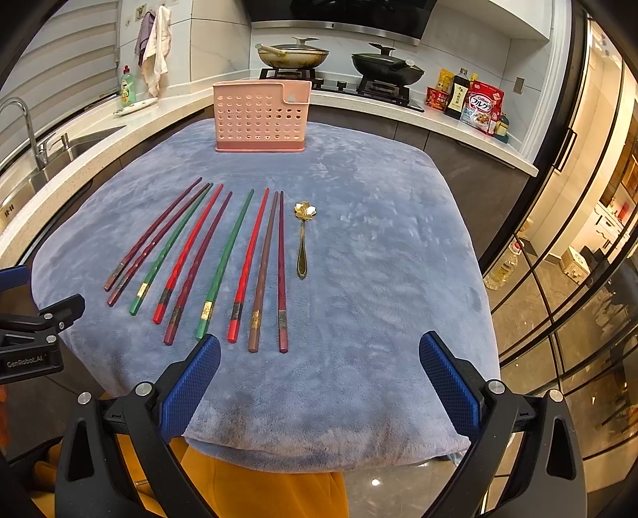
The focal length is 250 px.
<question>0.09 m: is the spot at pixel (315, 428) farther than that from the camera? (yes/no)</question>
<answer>yes</answer>
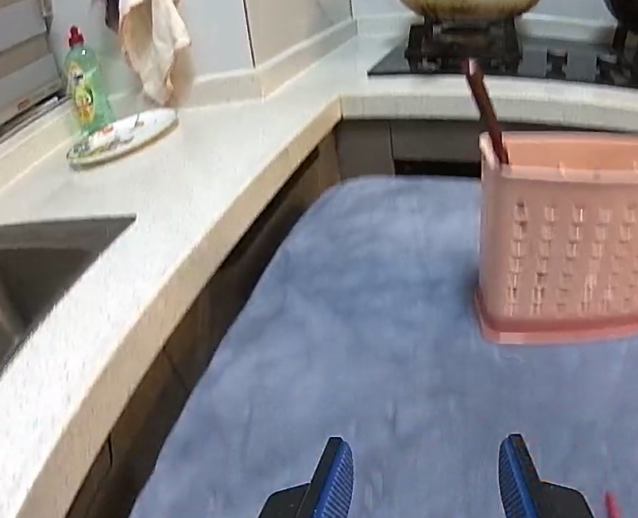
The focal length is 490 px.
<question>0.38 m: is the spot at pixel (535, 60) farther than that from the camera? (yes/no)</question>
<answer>yes</answer>
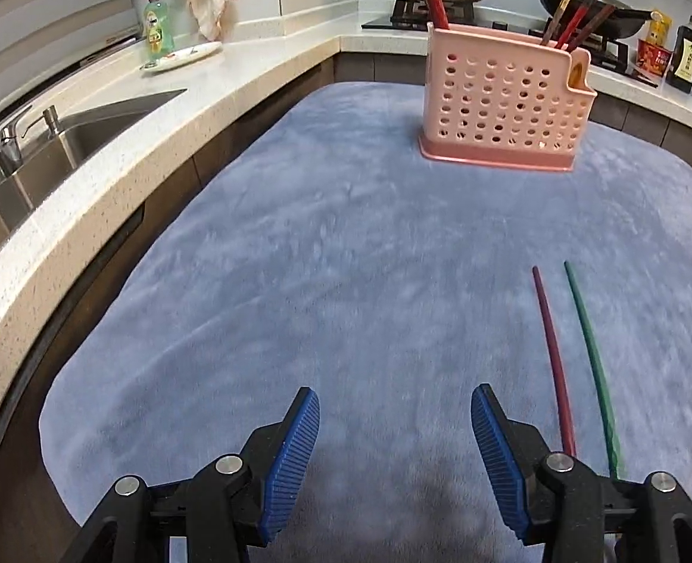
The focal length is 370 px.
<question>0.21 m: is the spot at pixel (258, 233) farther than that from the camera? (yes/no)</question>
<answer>yes</answer>
